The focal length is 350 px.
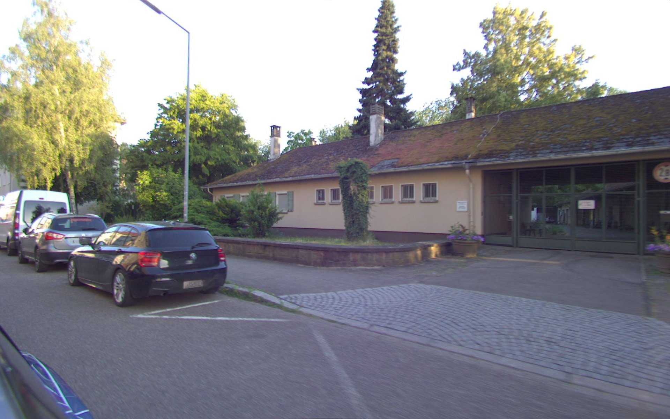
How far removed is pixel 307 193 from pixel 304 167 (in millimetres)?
1968

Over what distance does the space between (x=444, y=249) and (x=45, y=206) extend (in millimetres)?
16815

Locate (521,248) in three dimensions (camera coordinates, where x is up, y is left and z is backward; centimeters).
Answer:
(-143, -695, -1264)

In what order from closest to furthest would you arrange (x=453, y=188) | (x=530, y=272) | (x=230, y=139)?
(x=530, y=272) → (x=453, y=188) → (x=230, y=139)

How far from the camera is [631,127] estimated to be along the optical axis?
11510 mm

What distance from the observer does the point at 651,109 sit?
12.2 meters

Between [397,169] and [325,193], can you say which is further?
[325,193]

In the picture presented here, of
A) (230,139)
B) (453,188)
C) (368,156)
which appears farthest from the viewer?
(230,139)

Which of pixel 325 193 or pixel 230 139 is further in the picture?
pixel 230 139

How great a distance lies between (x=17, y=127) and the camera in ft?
76.1

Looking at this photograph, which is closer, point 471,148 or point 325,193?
point 471,148

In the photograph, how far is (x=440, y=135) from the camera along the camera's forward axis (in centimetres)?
1780

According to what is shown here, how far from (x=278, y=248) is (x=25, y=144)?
82.1 feet

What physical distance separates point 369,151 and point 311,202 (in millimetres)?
4301

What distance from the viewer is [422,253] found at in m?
9.77

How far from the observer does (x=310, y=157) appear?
23.0 metres

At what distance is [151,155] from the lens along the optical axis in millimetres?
30380

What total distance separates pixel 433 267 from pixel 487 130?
952cm

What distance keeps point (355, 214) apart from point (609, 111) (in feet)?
34.3

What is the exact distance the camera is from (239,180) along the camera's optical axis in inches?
955

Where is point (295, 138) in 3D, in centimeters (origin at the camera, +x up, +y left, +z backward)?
(703, 358, -3603)

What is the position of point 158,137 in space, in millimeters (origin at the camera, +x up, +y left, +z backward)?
(6353, 15745, -32079)

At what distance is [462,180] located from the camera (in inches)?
561
